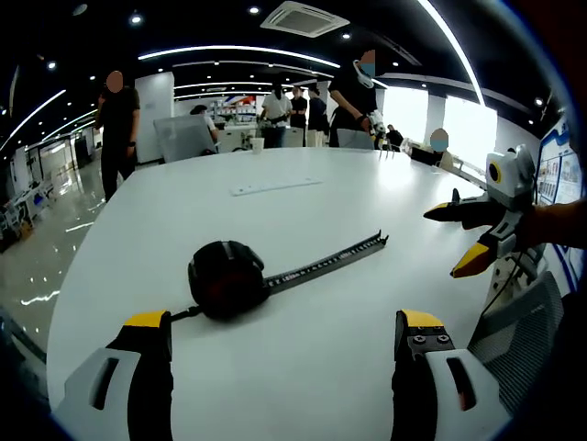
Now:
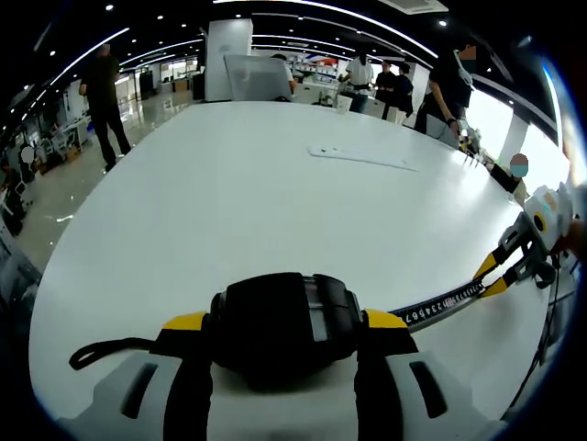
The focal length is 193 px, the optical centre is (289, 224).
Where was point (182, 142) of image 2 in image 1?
[135, 206]
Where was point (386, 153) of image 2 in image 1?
[294, 177]
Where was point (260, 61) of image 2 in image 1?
[182, 119]
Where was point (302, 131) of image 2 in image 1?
[225, 178]
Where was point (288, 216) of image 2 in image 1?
[222, 238]
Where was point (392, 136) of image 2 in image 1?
[302, 160]
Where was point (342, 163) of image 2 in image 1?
[257, 194]
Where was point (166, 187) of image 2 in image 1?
[136, 240]
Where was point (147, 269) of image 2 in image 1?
[139, 290]
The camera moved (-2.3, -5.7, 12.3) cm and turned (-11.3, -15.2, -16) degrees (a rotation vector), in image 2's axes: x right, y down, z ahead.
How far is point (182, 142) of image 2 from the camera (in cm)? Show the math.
Same point in image 1: (135, 206)
Lens distortion: too large to triangulate
Estimated depth ≈ 40.5 cm
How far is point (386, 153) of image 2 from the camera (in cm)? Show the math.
Same point in image 1: (294, 177)
Lens distortion: too large to triangulate
Estimated depth ≈ 46.5 cm
